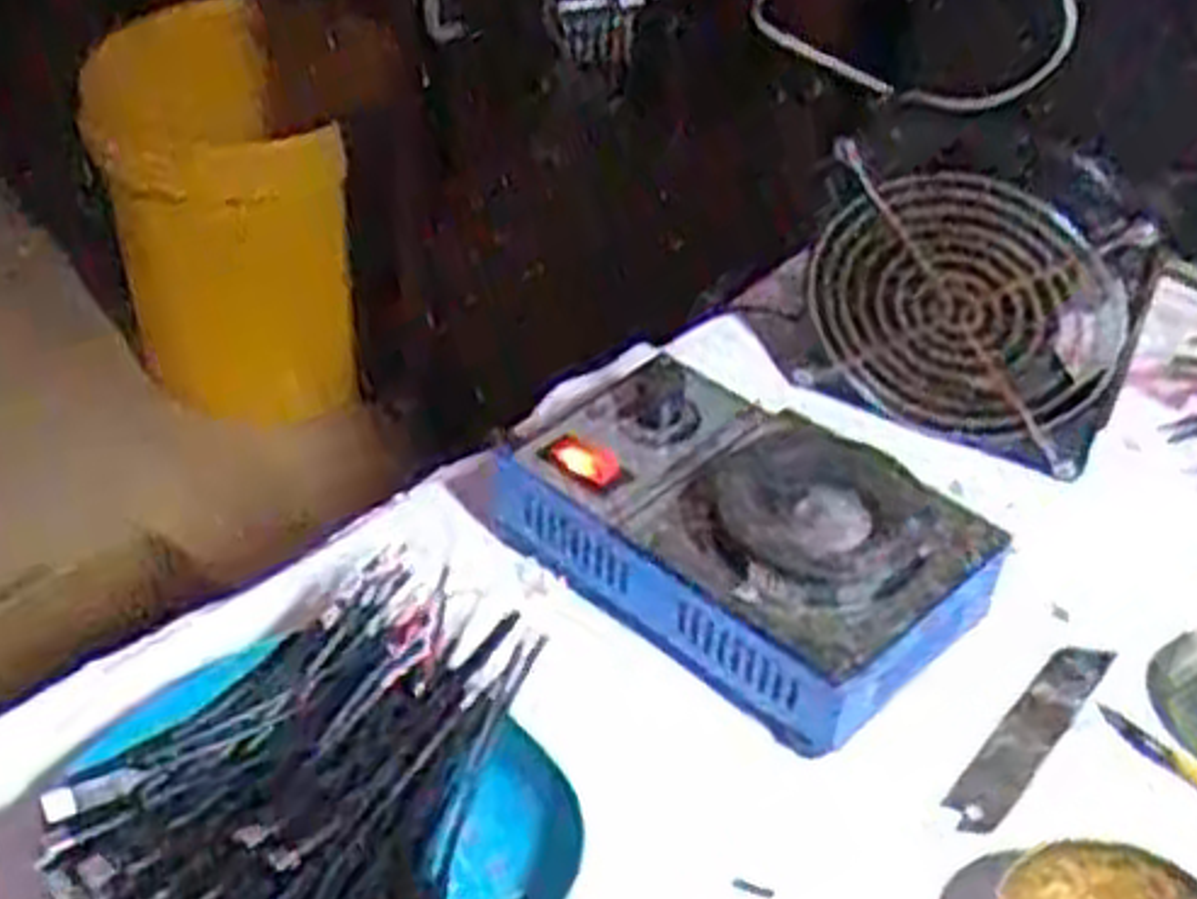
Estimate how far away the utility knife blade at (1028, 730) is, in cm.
52.6
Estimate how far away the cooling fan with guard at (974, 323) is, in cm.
62.0
